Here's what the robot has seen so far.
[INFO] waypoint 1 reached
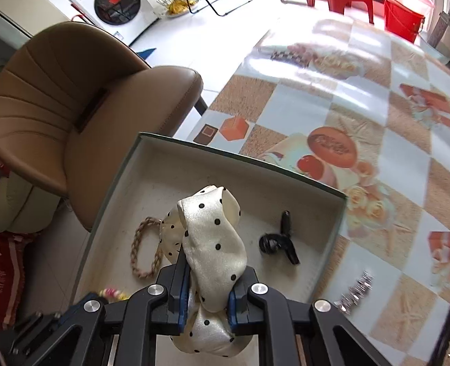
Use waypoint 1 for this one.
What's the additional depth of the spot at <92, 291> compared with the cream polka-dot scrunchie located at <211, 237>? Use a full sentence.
Depth-wise, the spot at <92, 291> exceeds the cream polka-dot scrunchie located at <211, 237> by 105 mm.

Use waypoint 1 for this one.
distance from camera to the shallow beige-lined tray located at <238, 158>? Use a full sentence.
The photo places the shallow beige-lined tray located at <238, 158> at a depth of 171 mm.

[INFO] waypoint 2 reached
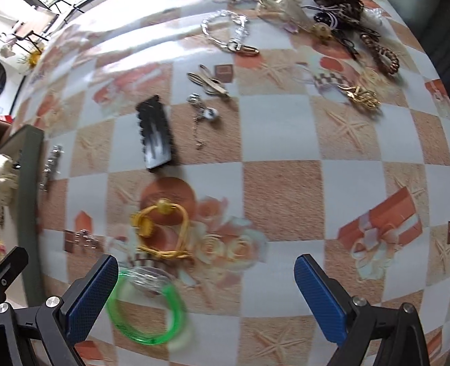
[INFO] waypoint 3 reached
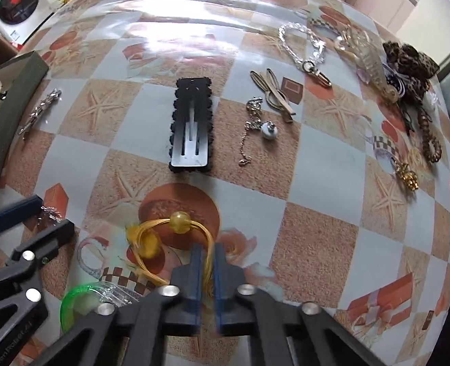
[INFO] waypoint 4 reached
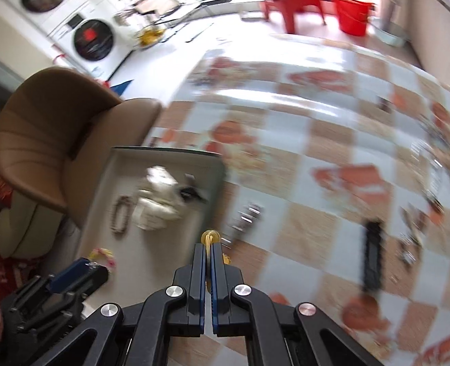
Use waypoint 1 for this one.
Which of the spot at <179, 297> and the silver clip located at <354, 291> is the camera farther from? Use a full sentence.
Of the pair the spot at <179, 297> and the silver clip located at <354, 291>, the one farther out is the silver clip located at <354, 291>.

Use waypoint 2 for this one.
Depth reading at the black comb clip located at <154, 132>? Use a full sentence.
The black comb clip located at <154, 132> sits 182 mm from the camera.

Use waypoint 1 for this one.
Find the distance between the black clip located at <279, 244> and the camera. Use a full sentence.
From the lens, the black clip located at <279, 244> is about 153 mm away.

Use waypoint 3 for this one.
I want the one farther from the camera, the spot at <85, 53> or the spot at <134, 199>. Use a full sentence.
Of the spot at <85, 53> and the spot at <134, 199>, the more remote from the camera is the spot at <85, 53>.

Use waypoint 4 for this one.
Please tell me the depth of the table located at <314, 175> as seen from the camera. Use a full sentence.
Along the camera's viewing axis, the table located at <314, 175> is 244 mm out.

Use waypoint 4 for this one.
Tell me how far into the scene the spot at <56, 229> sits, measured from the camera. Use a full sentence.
The range from the camera to the spot at <56, 229> is 1045 mm.

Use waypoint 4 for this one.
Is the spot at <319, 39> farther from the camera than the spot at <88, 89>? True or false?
false

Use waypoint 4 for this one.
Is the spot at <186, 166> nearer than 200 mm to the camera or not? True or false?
false

